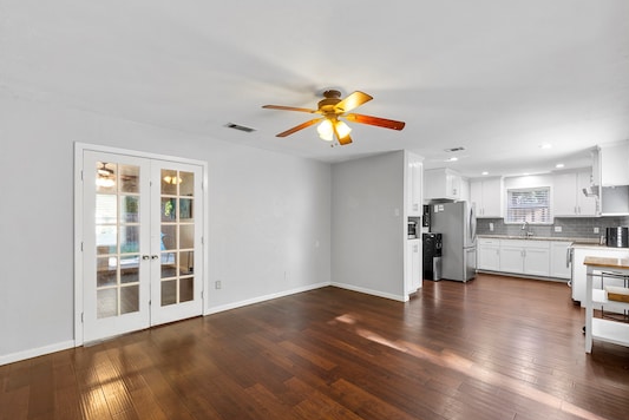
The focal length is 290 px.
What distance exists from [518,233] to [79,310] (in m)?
8.42

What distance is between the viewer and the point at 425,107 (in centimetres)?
297

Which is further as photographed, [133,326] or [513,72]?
[133,326]

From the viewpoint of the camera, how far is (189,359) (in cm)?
289

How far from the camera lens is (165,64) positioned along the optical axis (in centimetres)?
227

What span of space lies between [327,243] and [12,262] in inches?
171

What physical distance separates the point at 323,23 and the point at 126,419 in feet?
9.34

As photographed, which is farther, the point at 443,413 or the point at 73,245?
the point at 73,245

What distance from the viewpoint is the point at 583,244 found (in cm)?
467

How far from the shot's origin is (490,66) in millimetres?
2133

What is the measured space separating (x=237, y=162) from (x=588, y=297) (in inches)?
182

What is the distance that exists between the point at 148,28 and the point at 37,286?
280 cm

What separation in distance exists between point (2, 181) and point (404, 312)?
4.73m

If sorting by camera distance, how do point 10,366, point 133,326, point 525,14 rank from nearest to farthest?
point 525,14 → point 10,366 → point 133,326

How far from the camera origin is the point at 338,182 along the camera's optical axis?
5868mm

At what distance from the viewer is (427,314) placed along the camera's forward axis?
4036 mm

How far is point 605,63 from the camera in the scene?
6.60 ft

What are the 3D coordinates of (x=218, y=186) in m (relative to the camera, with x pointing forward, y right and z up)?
(4.37, -1.38, 0.33)

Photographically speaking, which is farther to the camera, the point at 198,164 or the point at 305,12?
the point at 198,164

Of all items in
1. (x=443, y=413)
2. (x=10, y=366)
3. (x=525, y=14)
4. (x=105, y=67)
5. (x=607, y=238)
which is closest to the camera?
(x=525, y=14)

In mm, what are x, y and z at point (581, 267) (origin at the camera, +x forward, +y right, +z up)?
(4395, 4239, -909)

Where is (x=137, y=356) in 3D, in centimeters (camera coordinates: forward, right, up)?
(297, -172, -144)

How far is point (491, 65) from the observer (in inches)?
83.3
